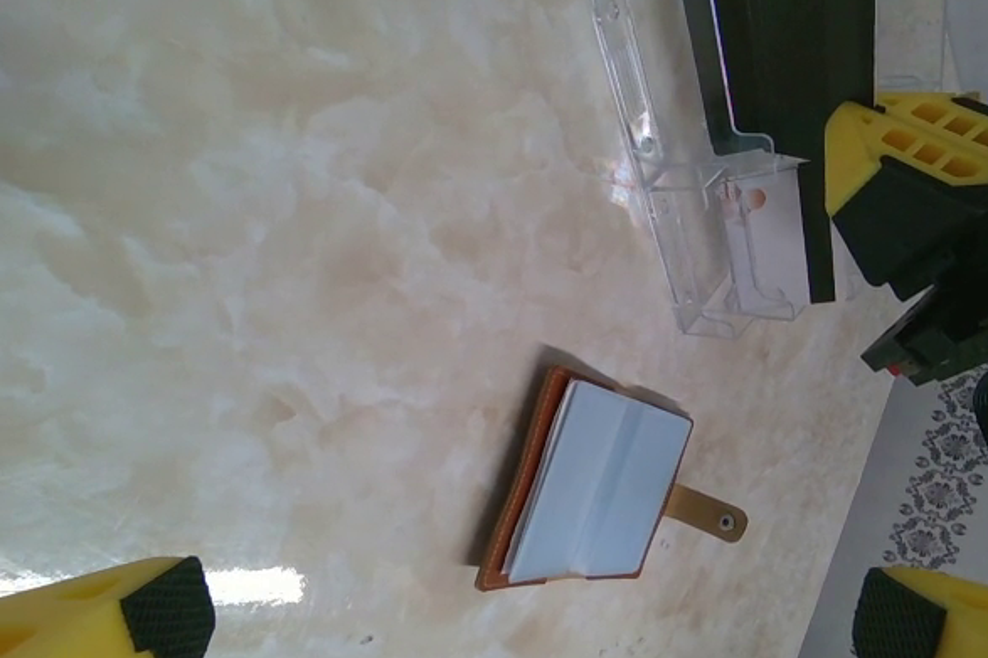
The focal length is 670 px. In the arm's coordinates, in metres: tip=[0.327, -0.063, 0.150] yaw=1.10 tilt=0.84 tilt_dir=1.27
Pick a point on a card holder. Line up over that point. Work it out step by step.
Card holder: at (598, 483)
Where the gripper would land: (165, 370)
Gap right in the image ≈ 0.185 m
Gap up in the image ≈ -0.108 m
Image right, in the arm's axes = (cos(yaw), sin(yaw)) = (cos(1.10), sin(1.10)) = (0.454, 0.891)
Image up, in the arm's axes = (-sin(yaw), cos(yaw)) = (-0.891, 0.454)
Move = gap right × image right + gap up × image up = 0.185 × (0.454, 0.891) + (-0.108) × (-0.891, 0.454) = (0.180, 0.116) m
Goal = tip + move = (0.327, -0.063) + (0.180, 0.116) = (0.507, 0.053) m
Distance to move = √(0.180² + 0.116²) = 0.214 m
Already lined up (within 0.02 m)? 0.214 ≥ 0.02, so no
